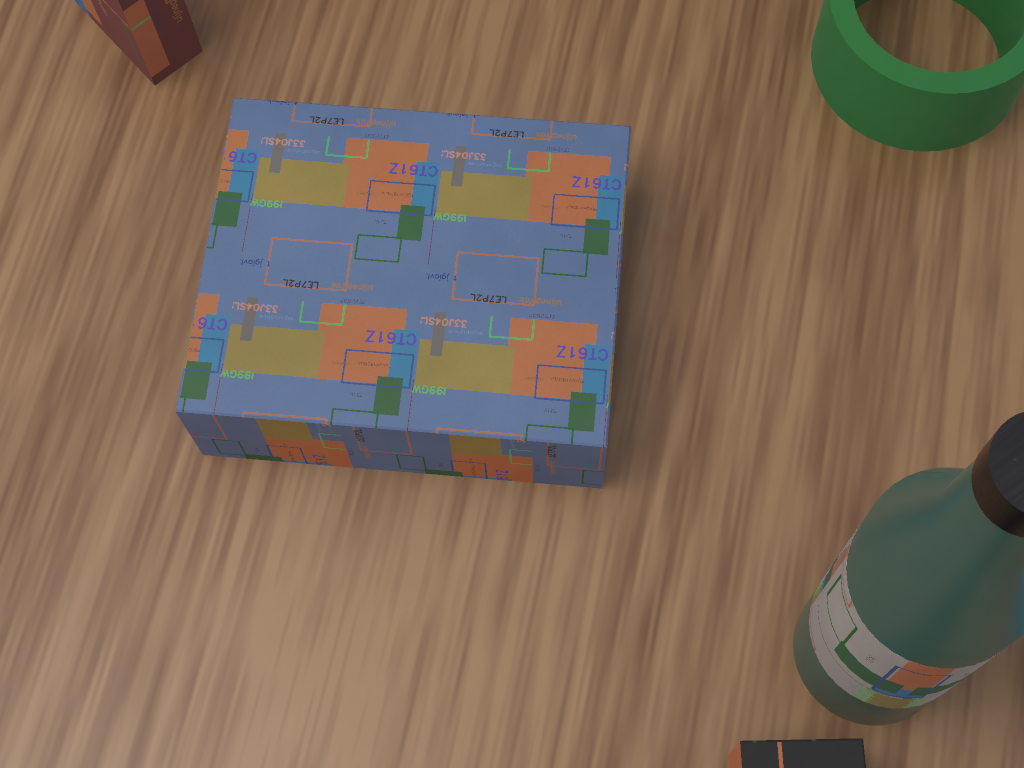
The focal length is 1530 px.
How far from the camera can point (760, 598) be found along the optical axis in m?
0.615

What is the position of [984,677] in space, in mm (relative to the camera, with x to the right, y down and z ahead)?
(186, 115, 602)

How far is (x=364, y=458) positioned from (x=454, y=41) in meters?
0.213

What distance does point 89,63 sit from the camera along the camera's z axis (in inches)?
28.10

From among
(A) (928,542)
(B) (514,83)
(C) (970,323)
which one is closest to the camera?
(A) (928,542)

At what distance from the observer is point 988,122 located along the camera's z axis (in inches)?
26.71

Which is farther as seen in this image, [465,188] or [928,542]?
[465,188]

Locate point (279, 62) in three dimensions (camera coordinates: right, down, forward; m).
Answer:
(-0.108, -0.150, 0.712)

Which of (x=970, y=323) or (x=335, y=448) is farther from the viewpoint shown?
(x=970, y=323)

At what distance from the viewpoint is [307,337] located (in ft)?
1.976

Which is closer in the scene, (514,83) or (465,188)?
(465,188)

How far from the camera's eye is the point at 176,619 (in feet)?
2.022

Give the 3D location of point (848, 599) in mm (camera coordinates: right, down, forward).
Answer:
(110, 71, 501)

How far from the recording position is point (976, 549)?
423mm

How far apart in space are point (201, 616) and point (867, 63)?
36.1 centimetres

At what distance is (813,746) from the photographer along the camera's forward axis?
55.4 centimetres

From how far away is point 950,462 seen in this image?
24.98 inches

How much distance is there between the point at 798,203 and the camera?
2.231ft

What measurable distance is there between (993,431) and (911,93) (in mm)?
147

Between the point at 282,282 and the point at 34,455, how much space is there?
0.439ft

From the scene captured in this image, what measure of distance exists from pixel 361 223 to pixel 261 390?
8.1 centimetres

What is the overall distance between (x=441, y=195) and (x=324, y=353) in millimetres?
83

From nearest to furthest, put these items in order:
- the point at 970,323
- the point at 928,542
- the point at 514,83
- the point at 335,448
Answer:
the point at 928,542
the point at 335,448
the point at 970,323
the point at 514,83
